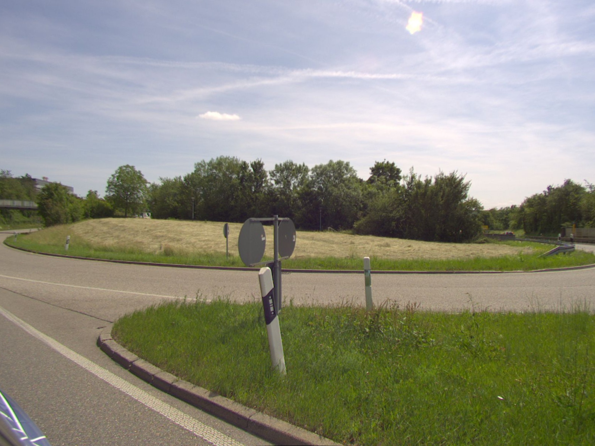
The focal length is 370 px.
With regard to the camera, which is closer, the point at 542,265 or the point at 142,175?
the point at 542,265

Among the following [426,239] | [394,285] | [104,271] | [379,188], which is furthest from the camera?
[379,188]

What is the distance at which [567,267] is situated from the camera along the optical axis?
48.7 ft

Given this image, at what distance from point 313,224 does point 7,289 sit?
4193 centimetres

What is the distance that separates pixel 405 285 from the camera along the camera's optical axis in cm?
983

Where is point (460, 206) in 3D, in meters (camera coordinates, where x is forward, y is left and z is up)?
(39.79, -17.61, 1.78)

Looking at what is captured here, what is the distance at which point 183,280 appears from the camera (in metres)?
10.8

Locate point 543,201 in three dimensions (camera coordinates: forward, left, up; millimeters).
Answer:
(72182, -48295, 4097)

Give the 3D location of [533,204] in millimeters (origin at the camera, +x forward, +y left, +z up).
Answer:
(76582, -49203, 3706)

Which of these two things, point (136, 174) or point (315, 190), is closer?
point (315, 190)

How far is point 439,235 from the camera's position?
4027 centimetres

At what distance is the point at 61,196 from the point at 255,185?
33.0 meters

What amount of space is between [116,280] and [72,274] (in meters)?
2.64

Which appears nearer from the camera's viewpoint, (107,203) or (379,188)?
(379,188)

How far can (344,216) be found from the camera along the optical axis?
51567mm

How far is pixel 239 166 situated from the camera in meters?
64.6

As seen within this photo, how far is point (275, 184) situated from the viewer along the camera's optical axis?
57008mm

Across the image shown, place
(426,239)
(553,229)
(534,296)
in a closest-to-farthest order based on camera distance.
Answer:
(534,296)
(426,239)
(553,229)

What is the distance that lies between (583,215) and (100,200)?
296 ft

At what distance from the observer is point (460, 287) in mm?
9692

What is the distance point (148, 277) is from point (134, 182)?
222ft

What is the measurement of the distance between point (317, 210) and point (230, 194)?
18.2 m

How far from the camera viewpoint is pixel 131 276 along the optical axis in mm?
11656
